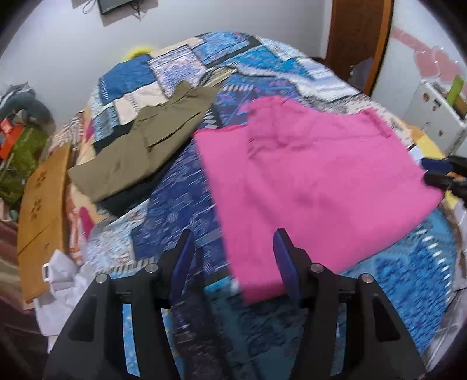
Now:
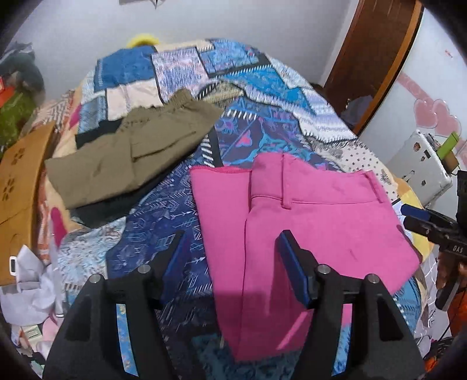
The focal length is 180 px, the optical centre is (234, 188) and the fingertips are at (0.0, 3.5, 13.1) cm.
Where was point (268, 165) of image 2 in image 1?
[260, 110]
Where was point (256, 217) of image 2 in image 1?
[254, 159]
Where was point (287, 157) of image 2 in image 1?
[277, 99]
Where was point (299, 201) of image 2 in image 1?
[296, 138]
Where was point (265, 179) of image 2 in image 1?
[258, 122]
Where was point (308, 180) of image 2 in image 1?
[304, 120]
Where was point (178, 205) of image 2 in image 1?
[188, 168]
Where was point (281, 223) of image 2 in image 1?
[278, 160]
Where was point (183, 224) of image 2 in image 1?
[193, 183]
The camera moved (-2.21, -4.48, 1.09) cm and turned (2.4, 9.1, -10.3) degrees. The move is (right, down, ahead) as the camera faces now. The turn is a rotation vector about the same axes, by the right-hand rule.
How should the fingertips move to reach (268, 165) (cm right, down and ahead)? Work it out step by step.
Match in image 1: (260, 110)
Lens distortion: too large to triangulate
Depth by eye ≈ 16.1 cm
Right of the camera = (x − centre x) × depth ÷ focal length = (268 − 234) × 16.1 ÷ 180 = 3.0 cm
Down from the camera = (y − centre y) × depth ÷ focal length = (165 − 188) × 16.1 ÷ 180 = -2.1 cm
Offset = (right, down, depth) − fingertips = (3.0, -2.1, 16.1) − (0.0, 3.5, 13.1) = (3.0, -5.6, 3.0) cm
Between the fingers? no
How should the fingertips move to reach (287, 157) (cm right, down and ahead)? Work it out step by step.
Match in image 1: (277, 99)
Lens distortion: too large to triangulate
Depth by eye ≈ 16.1 cm
Right of the camera ≈ 4.9 cm
Down from the camera ≈ -2.9 cm
Offset = (right, down, depth) − fingertips = (4.9, -2.9, 16.1) − (0.0, 3.5, 13.1) = (4.9, -6.4, 3.0) cm
Between the fingers? no
